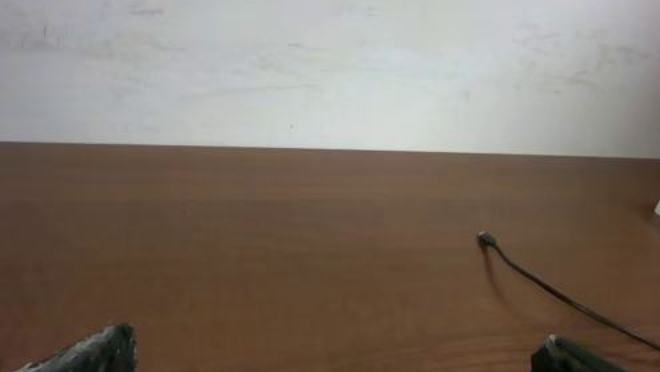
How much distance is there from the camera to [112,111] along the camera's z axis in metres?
0.560

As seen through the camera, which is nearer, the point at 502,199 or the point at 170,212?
the point at 170,212

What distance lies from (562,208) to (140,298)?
0.519 meters

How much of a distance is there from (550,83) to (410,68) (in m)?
0.246

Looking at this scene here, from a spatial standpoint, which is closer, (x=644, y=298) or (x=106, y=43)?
(x=644, y=298)

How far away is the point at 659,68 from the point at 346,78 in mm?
552

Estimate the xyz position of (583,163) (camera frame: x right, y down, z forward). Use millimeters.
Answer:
(443, -40, 743)

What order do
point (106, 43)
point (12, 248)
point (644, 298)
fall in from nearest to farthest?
point (12, 248), point (644, 298), point (106, 43)

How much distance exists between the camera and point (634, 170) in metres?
0.742

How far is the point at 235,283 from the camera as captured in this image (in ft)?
1.204

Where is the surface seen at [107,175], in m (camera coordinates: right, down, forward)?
(-0.256, -0.012, 0.504)

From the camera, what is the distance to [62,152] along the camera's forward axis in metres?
0.540

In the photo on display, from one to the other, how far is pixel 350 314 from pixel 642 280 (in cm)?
32.7

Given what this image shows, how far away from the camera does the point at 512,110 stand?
2.279ft

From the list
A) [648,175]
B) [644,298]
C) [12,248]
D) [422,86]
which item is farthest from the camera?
[648,175]

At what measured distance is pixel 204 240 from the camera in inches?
16.32

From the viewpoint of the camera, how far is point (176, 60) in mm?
550

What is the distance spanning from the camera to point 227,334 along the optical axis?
1.039 ft

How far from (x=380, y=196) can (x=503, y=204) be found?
167 millimetres

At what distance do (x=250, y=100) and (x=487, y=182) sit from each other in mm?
352

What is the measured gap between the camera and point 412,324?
347mm

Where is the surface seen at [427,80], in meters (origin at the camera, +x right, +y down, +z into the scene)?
(0.143, -0.154, 0.638)

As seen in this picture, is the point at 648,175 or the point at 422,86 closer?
the point at 422,86
